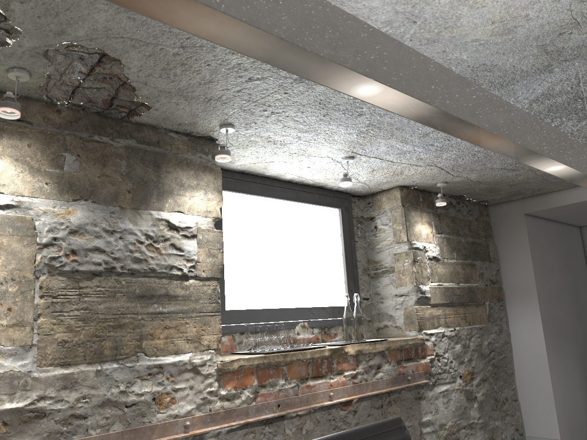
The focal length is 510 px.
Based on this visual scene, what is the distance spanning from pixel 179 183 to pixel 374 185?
1.71 meters

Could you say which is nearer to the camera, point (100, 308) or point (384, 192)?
point (100, 308)

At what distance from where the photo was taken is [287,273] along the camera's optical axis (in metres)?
3.28

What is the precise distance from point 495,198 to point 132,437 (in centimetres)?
349

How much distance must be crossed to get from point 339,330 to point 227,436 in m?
1.36

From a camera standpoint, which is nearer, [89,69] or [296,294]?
[89,69]

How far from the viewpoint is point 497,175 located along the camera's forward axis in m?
3.61

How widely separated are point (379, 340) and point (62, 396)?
1.90m

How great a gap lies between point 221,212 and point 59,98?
45.9 inches

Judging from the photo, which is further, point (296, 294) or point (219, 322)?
point (296, 294)

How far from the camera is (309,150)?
9.32 ft

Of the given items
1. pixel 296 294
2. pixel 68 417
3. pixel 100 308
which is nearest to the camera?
pixel 68 417

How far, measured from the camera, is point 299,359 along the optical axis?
2659 mm

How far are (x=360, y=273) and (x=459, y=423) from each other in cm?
125

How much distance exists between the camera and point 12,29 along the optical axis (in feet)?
5.22

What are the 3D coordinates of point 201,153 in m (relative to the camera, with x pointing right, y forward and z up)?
(-0.46, 2.52, 0.33)

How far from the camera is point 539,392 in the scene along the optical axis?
4.16 meters

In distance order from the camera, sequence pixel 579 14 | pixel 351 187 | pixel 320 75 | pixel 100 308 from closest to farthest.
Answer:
1. pixel 320 75
2. pixel 579 14
3. pixel 100 308
4. pixel 351 187

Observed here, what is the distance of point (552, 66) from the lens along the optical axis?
2.04 metres

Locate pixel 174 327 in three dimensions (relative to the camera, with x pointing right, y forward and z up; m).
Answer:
(-0.52, 2.23, -0.47)

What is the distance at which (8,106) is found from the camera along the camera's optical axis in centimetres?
175

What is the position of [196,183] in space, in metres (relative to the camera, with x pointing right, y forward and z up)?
(-0.47, 2.46, 0.18)

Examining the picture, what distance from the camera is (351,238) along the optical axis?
375 centimetres
